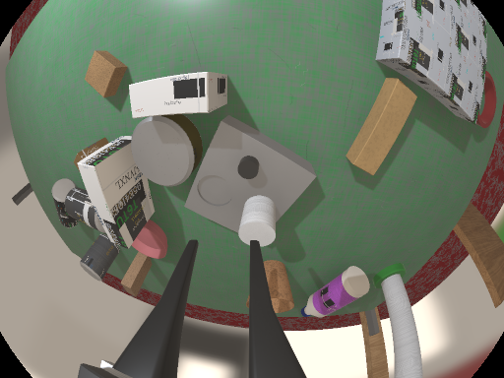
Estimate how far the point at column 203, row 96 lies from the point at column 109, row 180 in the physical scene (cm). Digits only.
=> 14.0
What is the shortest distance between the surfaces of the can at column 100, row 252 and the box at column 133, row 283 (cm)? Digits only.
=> 7.9
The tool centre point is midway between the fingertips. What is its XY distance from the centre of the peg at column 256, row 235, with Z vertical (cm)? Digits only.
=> 3.7
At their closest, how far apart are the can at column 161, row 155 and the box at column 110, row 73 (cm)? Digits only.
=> 7.1
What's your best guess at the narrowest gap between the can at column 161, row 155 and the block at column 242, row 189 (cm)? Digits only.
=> 0.6
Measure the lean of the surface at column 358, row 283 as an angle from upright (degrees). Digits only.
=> 0
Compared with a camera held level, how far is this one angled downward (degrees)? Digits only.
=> 56
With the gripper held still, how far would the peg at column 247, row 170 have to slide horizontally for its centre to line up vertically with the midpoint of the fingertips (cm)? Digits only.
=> 2.6
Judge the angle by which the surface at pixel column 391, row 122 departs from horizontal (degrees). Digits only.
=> 0
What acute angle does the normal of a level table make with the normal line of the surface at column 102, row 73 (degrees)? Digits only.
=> 0
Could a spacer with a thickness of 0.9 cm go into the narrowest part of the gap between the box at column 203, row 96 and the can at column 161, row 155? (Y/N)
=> N
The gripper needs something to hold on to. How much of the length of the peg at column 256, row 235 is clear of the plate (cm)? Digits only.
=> 4.1
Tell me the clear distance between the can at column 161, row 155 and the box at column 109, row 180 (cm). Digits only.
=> 0.7
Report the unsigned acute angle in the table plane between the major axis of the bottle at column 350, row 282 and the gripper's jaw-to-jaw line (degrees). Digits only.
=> 68
